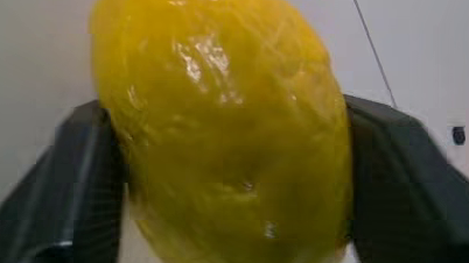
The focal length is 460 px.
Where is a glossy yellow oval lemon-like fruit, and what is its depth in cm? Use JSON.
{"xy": [217, 89], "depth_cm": 7.0}
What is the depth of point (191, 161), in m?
0.072
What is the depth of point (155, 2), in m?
0.076
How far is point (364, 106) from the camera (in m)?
0.084
